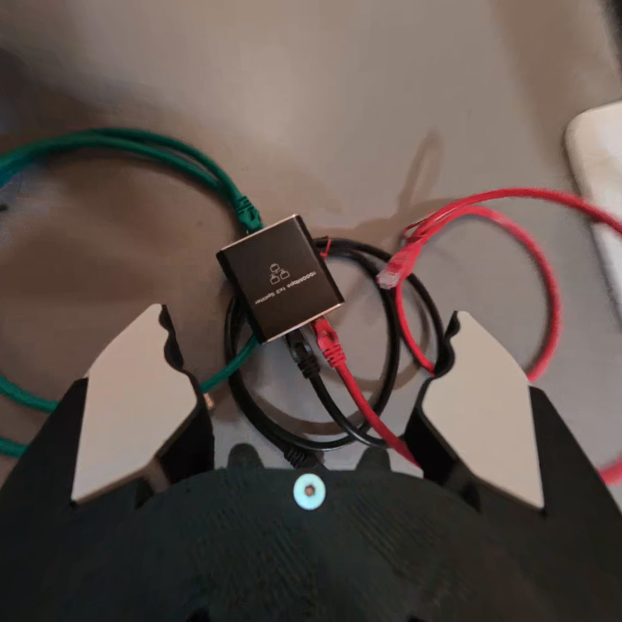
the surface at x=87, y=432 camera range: 6.4 centimeters
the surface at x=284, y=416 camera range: 17.8 centimeters
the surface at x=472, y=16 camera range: 22.1 centimeters
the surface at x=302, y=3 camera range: 19.0 centimeters
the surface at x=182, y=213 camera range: 16.9 centimeters
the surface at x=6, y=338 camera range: 14.7 centimeters
